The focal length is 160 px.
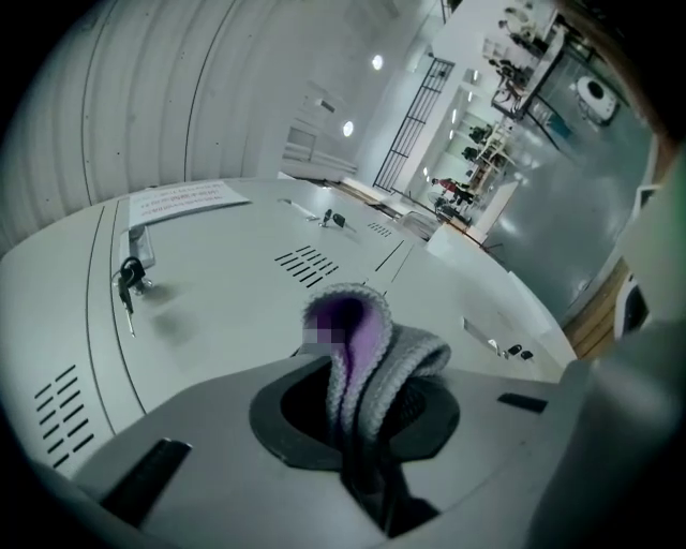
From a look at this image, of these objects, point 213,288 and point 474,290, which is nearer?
point 213,288

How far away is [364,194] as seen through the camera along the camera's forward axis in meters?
5.58

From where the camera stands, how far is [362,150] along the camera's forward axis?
527.9 centimetres

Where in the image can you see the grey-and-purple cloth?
[358, 331]

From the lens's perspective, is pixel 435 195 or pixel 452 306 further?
pixel 435 195

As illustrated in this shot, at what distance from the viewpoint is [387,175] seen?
17.715 ft

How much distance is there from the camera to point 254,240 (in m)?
0.20

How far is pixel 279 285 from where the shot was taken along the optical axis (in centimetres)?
15.8

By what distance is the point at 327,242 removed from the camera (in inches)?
10.36

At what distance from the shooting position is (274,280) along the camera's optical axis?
0.528 feet

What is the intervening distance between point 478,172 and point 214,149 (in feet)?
20.93

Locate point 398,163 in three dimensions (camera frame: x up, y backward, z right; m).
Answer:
(3.938, -5.049, 1.861)

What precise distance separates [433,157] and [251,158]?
6.24 metres

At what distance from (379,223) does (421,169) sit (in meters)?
6.18

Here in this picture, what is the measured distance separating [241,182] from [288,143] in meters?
4.43

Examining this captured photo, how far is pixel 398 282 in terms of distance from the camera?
25.5 centimetres

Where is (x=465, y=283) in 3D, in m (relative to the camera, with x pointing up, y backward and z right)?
(-0.032, -0.400, 0.340)

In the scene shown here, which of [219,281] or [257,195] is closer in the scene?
[219,281]
